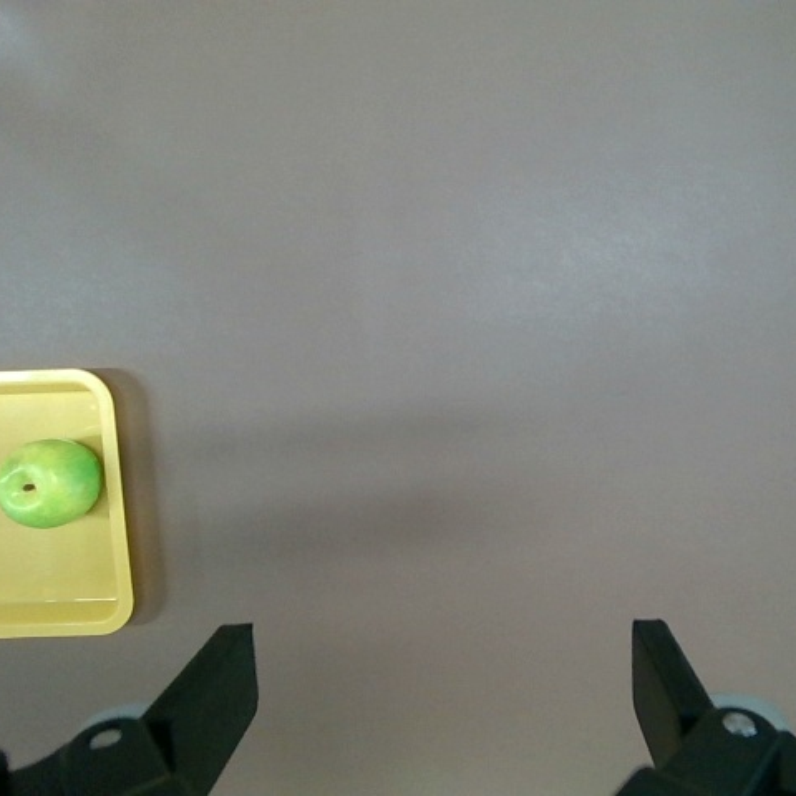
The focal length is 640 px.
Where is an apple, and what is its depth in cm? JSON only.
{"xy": [48, 485], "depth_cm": 56.8}
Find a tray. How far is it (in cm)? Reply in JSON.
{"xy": [55, 582], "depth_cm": 64.9}
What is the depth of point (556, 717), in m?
0.658
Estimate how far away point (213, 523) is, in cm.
64.0
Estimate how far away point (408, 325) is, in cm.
61.4
